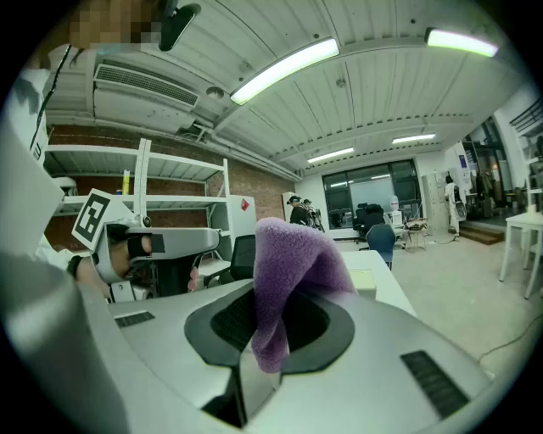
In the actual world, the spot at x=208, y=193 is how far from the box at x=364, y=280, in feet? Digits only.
7.5
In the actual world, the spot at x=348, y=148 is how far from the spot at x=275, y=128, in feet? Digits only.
6.0
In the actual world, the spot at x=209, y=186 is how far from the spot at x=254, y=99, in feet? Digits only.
5.2
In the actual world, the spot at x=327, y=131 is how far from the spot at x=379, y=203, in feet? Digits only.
10.4
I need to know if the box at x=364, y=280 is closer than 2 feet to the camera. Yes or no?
Yes
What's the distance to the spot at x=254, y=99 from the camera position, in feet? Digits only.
4.5
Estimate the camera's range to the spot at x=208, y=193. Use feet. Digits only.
6.7
